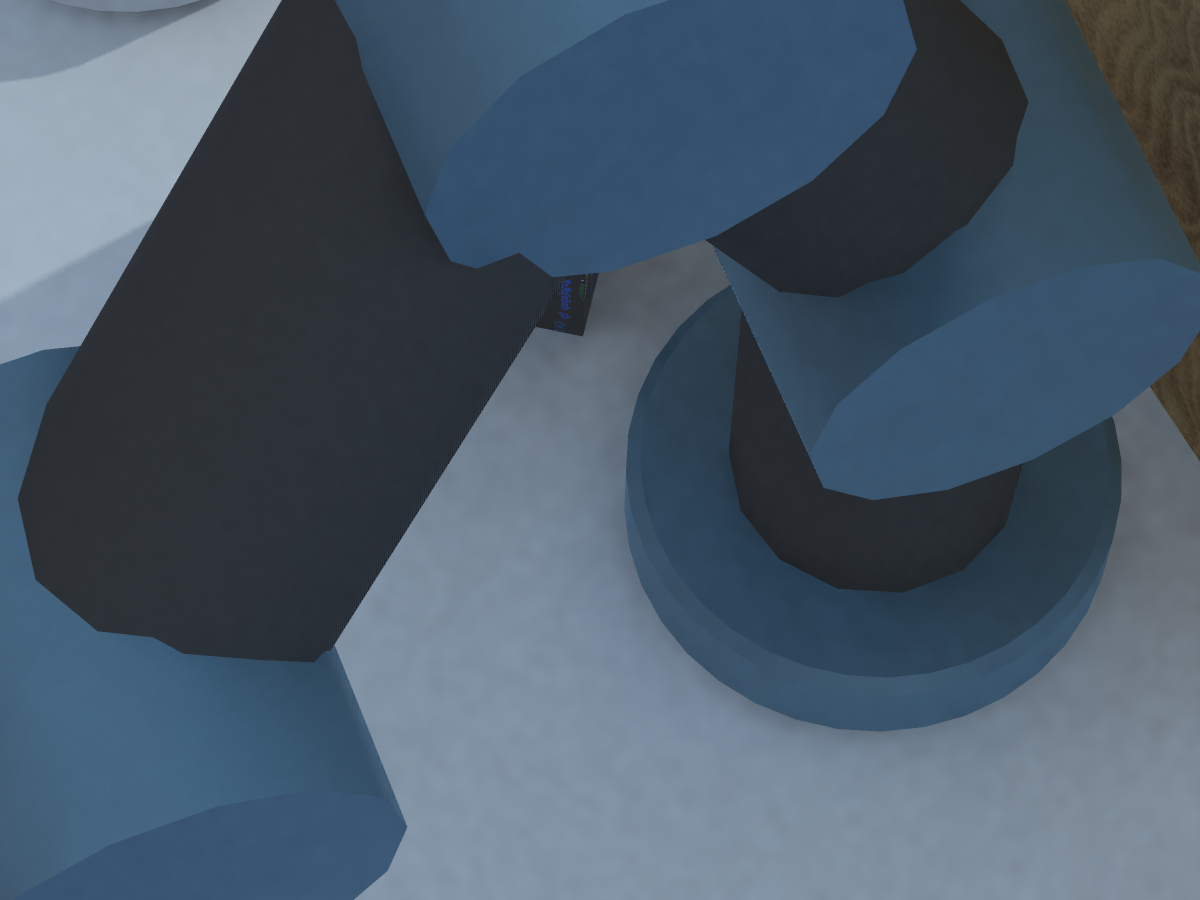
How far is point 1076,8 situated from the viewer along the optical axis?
1228 millimetres

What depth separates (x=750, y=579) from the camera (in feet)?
4.083

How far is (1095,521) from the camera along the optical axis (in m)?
1.254

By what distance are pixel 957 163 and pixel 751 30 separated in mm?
163

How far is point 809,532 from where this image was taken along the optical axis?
1.221m

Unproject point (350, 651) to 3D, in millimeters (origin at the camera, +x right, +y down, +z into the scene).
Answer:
(-73, 59, 1272)

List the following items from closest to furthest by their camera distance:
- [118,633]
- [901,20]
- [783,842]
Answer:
1. [901,20]
2. [118,633]
3. [783,842]

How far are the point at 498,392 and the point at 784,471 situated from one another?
138 millimetres

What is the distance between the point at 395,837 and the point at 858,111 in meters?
0.204

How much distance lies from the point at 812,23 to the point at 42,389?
0.209 meters

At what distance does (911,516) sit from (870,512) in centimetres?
1.1

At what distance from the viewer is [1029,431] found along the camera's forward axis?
1124 millimetres

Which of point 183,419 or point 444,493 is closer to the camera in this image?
point 183,419

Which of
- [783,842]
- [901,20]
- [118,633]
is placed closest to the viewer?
[901,20]

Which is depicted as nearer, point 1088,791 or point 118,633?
point 118,633

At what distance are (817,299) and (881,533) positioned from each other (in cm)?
15.6

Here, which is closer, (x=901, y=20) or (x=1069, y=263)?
(x=901, y=20)

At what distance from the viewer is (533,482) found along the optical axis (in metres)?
1.295

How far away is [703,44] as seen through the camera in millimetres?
877

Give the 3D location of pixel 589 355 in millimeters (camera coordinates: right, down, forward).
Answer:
(-3, -28, 1314)

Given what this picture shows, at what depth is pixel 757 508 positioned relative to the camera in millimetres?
1239

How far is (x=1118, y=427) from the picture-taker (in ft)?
4.283

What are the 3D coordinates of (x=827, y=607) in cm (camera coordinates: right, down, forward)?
(6.5, 4.5, 124.1)
